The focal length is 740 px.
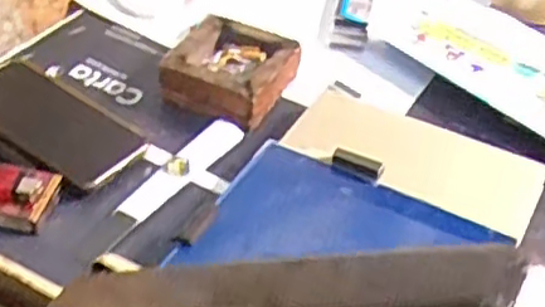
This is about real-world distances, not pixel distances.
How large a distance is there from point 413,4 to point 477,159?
0.776 ft

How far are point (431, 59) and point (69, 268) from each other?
38.5 cm

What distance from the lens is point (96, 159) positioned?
607 mm

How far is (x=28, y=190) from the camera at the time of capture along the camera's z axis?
1.833 ft

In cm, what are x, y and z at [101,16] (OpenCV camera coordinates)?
(-17.8, -14.2, 77.5)

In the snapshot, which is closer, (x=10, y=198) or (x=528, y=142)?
(x=10, y=198)

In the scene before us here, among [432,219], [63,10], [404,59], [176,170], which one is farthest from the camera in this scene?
[63,10]

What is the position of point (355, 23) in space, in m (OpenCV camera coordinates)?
(0.086, -0.134, 0.767)

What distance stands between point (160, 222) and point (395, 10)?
362 millimetres

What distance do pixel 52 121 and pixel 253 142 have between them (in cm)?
17.1

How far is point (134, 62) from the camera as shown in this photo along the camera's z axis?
742mm

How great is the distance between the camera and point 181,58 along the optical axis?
26.48 inches

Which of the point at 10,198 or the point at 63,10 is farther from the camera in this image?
the point at 63,10

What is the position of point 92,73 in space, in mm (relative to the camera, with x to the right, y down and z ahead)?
(-172, -76, 709)

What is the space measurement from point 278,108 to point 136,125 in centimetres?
14.0

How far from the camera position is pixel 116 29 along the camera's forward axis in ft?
2.501

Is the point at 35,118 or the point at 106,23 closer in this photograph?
the point at 35,118

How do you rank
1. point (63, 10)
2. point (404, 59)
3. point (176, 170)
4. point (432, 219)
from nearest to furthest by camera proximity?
point (432, 219), point (176, 170), point (404, 59), point (63, 10)

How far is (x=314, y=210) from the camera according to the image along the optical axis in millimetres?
550

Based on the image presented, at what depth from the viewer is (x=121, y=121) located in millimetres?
638

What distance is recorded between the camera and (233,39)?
2.320 feet

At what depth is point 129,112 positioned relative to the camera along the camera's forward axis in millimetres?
656

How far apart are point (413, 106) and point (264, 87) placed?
0.466ft
